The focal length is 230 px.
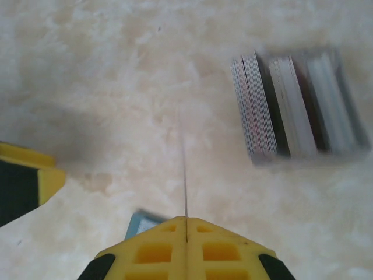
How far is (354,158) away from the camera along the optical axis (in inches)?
9.16

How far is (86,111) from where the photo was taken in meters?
0.312

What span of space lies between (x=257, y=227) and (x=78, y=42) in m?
0.352

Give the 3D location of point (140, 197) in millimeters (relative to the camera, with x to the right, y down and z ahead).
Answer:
(-54, 64, 269)

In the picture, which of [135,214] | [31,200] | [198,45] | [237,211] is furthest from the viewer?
[198,45]

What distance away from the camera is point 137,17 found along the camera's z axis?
0.330 metres

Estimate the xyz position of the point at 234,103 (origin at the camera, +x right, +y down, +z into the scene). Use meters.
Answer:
(0.056, -0.045, 0.271)

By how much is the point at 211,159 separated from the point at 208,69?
0.376ft

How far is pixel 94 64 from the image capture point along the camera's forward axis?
327mm

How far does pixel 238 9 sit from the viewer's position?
0.299m

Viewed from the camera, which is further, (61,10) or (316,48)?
(61,10)

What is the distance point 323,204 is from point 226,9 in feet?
0.865

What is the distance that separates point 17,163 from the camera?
7.76 inches

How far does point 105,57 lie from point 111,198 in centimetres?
19.7

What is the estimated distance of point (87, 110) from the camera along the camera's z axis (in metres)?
0.312

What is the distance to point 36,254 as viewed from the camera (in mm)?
279

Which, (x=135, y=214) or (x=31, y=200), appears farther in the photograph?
(x=135, y=214)
